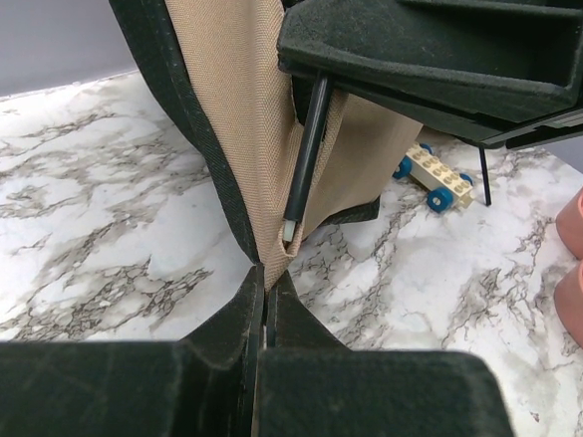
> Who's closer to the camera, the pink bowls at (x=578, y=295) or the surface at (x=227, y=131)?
The closer one is the surface at (x=227, y=131).
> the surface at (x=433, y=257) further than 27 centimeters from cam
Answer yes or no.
yes
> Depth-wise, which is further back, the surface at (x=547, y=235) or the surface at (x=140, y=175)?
Looks like the surface at (x=547, y=235).
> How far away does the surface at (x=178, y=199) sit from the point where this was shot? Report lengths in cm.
Roughly 40.0 centimeters.
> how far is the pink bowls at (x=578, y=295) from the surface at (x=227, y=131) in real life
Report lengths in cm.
Best guess: 39.6 centimeters.
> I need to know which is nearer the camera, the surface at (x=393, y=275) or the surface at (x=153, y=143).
The surface at (x=393, y=275).
